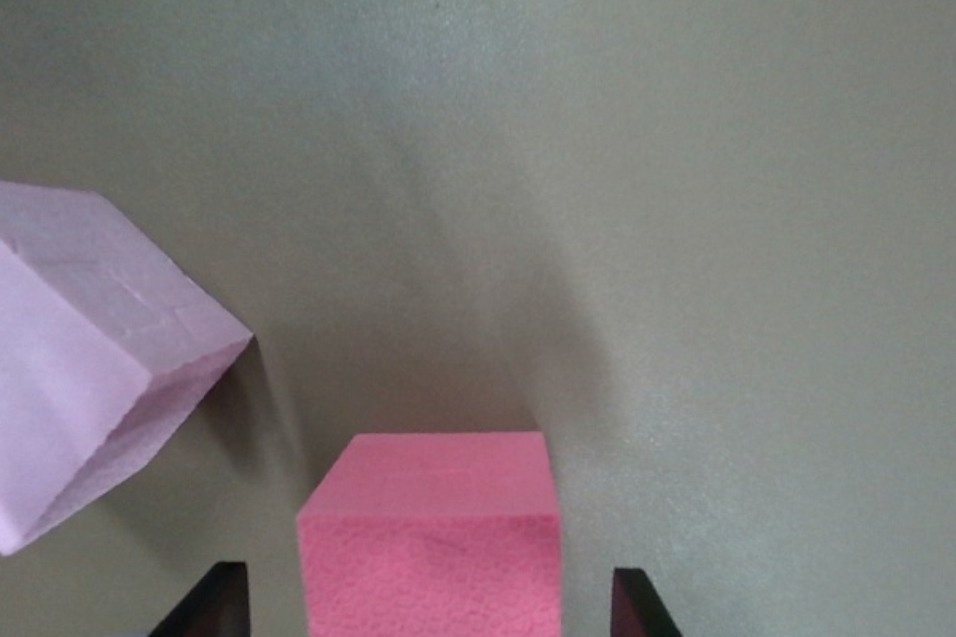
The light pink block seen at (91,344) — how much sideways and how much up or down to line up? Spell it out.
Left: seven centimetres; up: seven centimetres.
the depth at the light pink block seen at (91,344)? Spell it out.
Thirteen centimetres.
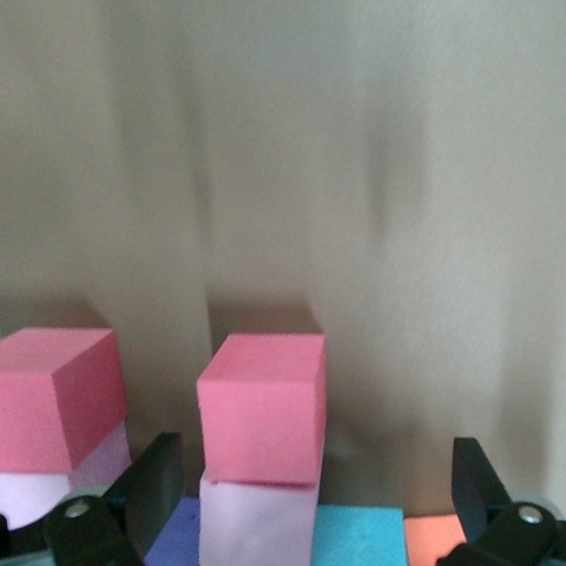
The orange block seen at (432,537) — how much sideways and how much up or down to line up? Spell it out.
Right: seven centimetres; down: twelve centimetres.
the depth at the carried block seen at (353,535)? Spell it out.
Twenty-nine centimetres.
